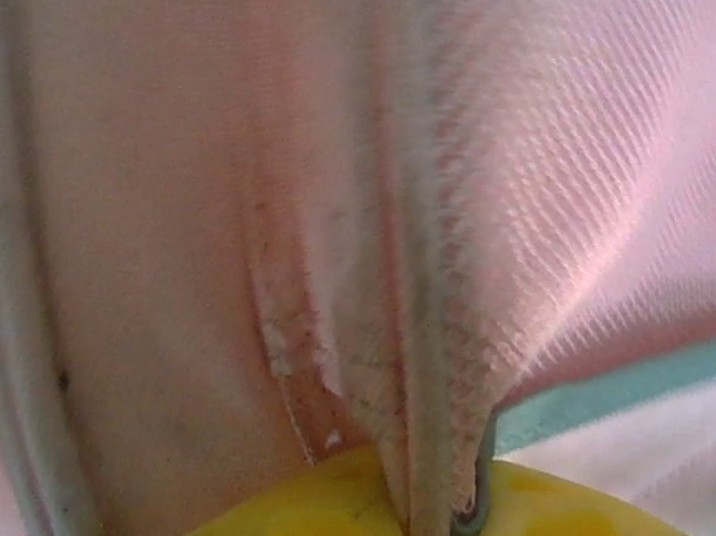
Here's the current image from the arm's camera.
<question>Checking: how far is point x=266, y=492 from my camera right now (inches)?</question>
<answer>roughly 3 inches</answer>
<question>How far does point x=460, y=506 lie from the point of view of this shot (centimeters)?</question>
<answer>roughly 7 centimeters</answer>
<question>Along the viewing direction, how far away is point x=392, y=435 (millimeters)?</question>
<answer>roughly 73 millimeters</answer>
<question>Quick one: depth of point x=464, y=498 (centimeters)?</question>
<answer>roughly 7 centimeters</answer>
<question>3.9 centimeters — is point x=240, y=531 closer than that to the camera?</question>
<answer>no</answer>
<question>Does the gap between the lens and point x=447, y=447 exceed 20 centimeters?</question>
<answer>no</answer>
